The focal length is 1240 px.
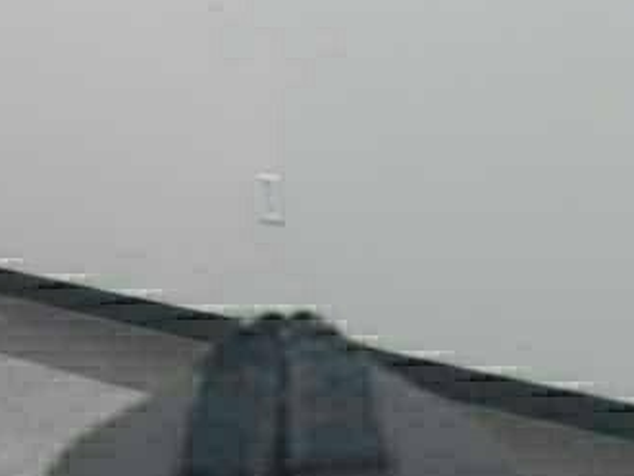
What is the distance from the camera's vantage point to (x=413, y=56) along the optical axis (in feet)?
8.035

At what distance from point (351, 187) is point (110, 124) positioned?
2.214 feet

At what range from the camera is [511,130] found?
7.790ft

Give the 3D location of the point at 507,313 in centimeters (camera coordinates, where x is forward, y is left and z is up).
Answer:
(251.3, -38.2, -15.1)

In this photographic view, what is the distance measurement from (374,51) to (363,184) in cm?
28.5

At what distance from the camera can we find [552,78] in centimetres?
229.6

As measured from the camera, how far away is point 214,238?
290.0 centimetres

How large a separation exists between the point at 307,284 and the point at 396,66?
56.6cm

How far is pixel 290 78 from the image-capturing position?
263.3 cm

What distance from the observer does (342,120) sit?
8.502ft

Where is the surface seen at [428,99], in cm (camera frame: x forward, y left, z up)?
(245.8, -21.7, 27.1)

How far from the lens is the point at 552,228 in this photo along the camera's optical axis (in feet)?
7.856

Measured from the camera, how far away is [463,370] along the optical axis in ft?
8.557

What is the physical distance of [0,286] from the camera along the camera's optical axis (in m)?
3.394

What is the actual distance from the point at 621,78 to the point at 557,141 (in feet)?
0.579

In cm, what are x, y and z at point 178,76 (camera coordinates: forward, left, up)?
(280.6, 30.9, 36.0)

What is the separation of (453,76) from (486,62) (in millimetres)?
76

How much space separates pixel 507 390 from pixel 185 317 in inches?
33.67
